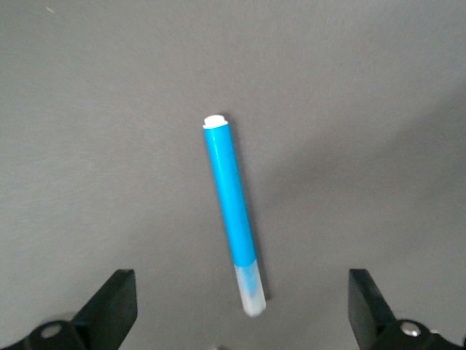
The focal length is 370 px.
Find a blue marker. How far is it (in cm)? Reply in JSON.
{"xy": [217, 133], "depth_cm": 21.7}
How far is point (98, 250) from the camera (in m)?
0.24
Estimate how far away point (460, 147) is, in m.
0.23
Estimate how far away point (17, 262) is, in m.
0.25
